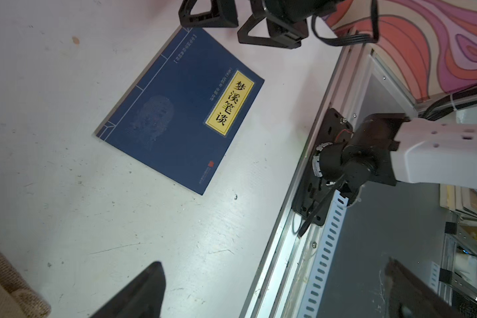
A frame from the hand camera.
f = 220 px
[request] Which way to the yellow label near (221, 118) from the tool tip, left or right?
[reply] It's left for the yellow label near (221, 118).
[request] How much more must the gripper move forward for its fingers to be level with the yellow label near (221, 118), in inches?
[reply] It's 9.4 inches.
